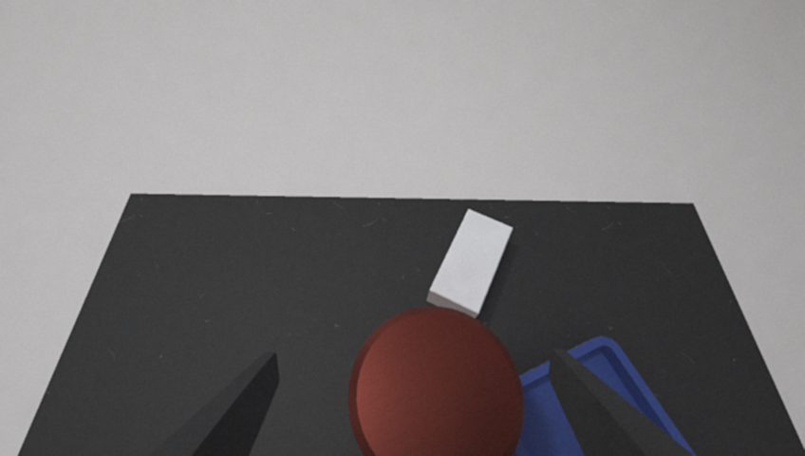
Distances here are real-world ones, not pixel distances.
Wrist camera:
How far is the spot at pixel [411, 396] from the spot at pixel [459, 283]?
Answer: 12.1 cm
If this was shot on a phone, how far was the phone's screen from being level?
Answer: 29 degrees
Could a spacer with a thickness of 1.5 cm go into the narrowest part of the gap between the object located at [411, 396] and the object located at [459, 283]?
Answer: Yes
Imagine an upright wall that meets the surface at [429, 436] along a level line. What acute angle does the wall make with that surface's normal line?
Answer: 0 degrees
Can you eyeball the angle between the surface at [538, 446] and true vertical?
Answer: 90 degrees
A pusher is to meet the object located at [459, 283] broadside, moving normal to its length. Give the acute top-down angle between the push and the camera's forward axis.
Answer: 64 degrees
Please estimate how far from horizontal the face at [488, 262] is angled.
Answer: 0 degrees
